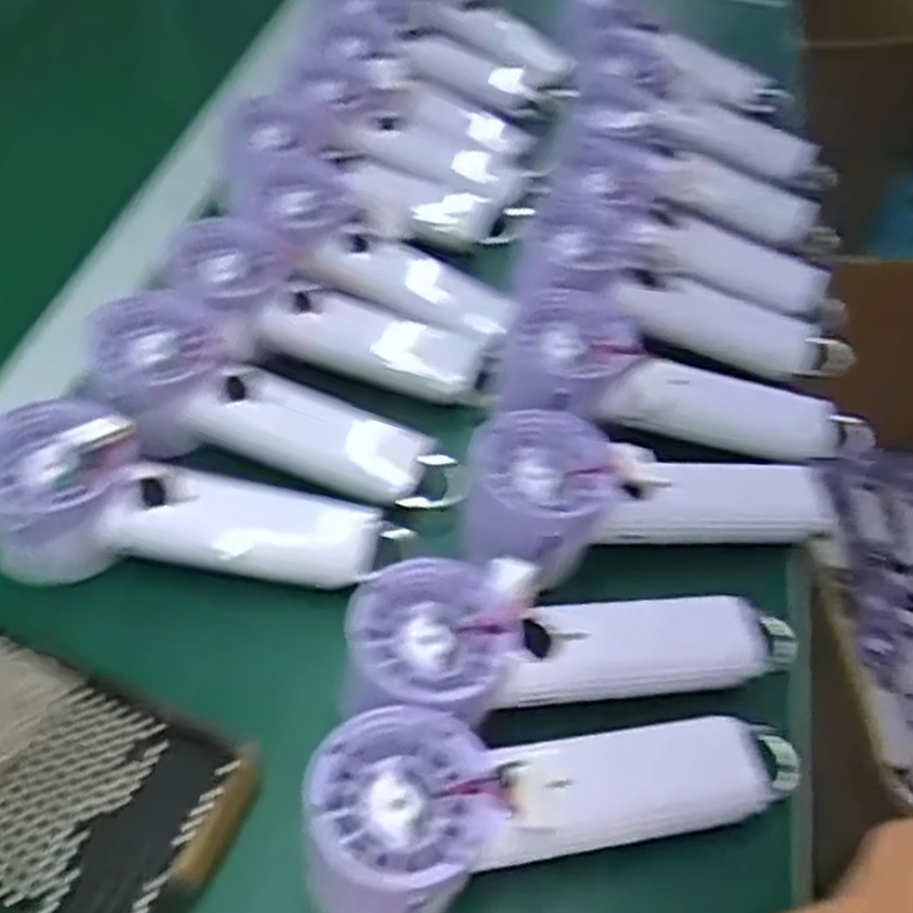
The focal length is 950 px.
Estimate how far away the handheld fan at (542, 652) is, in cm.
39.2
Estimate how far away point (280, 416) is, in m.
0.448
